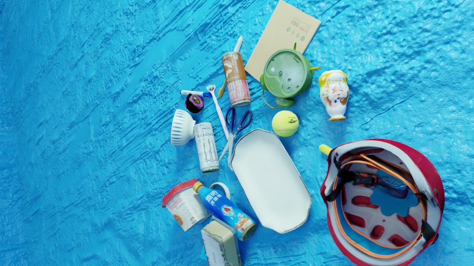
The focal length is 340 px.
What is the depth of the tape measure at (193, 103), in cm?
106.9
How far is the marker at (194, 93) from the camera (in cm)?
109.9
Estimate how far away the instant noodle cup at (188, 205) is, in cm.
104.2
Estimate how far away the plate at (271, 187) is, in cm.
85.8
